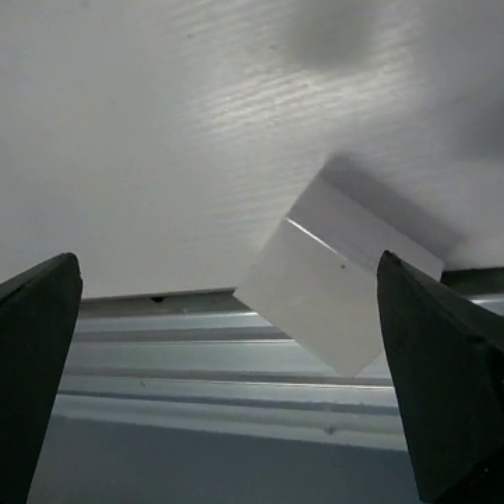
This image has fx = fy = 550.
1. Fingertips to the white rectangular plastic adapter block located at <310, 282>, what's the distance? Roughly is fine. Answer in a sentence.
The gap between the jaw tips and the white rectangular plastic adapter block located at <310, 282> is about 2 inches.
